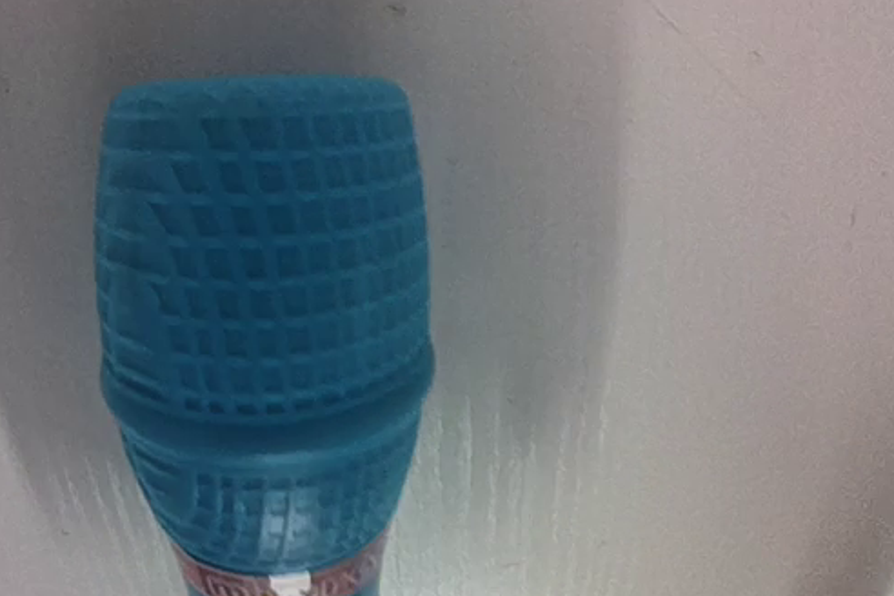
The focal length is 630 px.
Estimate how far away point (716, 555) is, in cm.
14.8
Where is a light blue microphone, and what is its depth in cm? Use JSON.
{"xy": [264, 231], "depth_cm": 6.1}
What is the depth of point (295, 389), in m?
0.066
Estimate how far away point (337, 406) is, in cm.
6.8
